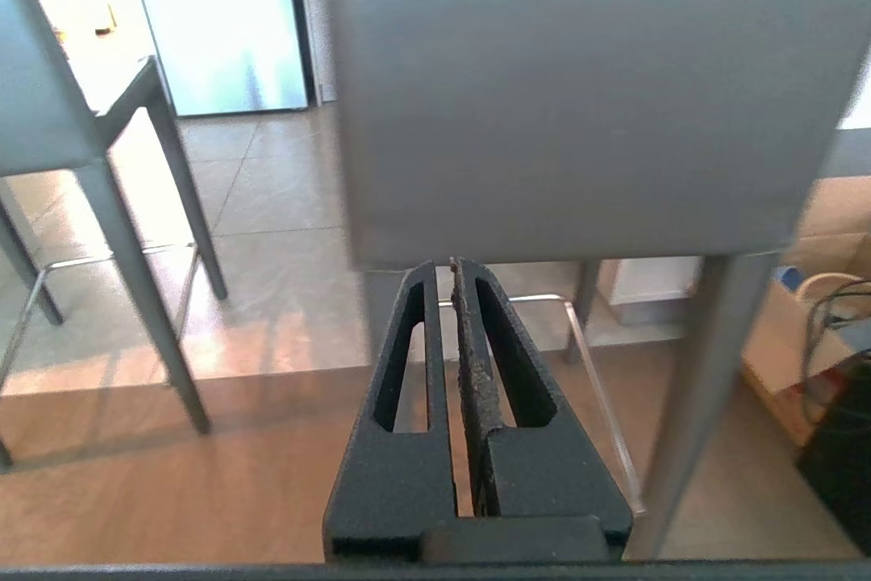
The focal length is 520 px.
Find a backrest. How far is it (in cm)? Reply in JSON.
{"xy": [570, 130], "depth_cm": 36.1}
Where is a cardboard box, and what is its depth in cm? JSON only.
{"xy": [835, 247], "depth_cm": 96.5}
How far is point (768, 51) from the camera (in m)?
0.336
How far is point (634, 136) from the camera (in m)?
0.366
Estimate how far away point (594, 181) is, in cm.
38.6
